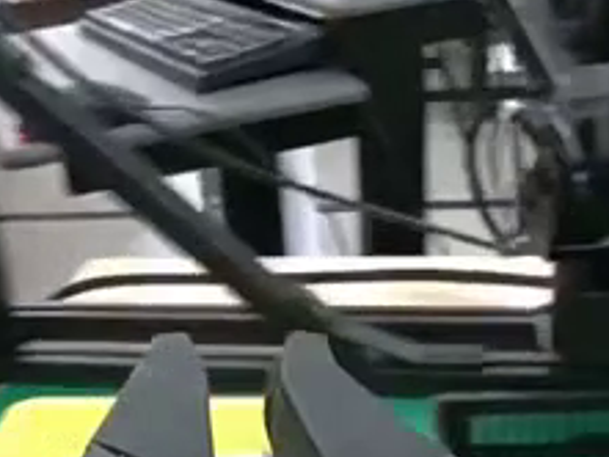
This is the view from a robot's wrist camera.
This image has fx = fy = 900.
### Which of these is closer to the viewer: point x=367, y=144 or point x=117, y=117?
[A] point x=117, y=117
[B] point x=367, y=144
[A] point x=117, y=117

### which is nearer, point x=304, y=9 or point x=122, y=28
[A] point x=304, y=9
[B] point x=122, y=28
[A] point x=304, y=9

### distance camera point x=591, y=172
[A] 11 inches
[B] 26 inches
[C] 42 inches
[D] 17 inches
[D] 17 inches

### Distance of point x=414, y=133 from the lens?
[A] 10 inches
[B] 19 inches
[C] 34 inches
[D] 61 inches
[C] 34 inches

